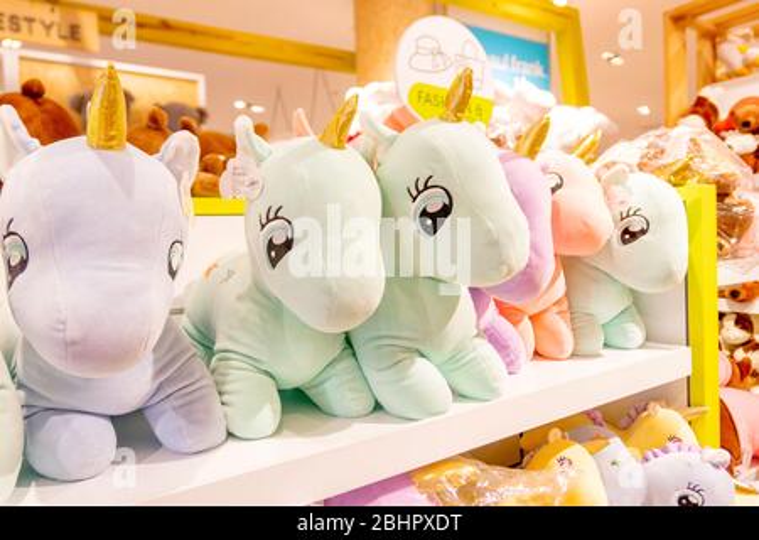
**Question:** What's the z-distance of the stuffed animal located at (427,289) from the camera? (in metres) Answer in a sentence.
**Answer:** The camera's distance to the stuffed animal located at (427,289) comes out to 1.23 m.

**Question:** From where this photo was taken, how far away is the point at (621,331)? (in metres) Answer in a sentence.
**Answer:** The z-distance from the camera to the point at (621,331) is 1.63 m.

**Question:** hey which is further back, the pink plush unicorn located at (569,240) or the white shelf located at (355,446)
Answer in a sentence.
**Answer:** Of the pink plush unicorn located at (569,240) and the white shelf located at (355,446), the one with the larger depth is the pink plush unicorn.

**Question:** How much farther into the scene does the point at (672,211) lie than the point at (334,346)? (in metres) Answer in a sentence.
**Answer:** The offset in depth of the point at (672,211) relative to the point at (334,346) is 0.32 m.

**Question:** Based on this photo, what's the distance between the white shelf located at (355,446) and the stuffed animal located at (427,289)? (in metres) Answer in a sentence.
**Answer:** The distance from the white shelf located at (355,446) to the stuffed animal located at (427,289) is 0.23 m.

